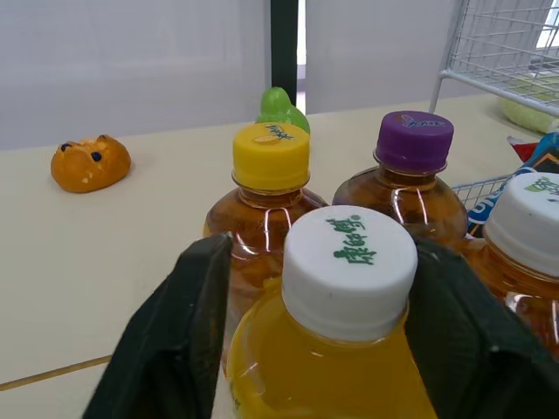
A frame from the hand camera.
camera depth of the spot at [256, 175]: 12.3 cm
the spot at [430, 283] depth (from camera): 7.7 cm
estimated depth of the spot at [241, 90]: 69.5 cm
